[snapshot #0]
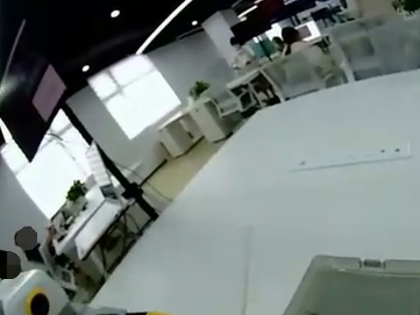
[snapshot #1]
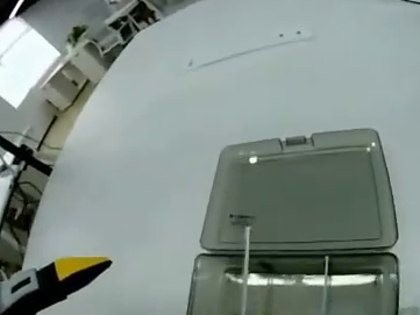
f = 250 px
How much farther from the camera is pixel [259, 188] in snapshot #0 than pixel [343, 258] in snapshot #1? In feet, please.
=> 1.4 feet.
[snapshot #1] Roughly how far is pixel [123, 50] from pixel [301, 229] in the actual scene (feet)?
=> 3.5 feet.
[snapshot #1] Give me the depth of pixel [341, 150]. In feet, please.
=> 0.7 feet.
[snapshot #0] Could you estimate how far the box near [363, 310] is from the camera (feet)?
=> 0.6 feet.
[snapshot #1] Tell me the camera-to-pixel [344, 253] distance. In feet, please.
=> 0.5 feet.
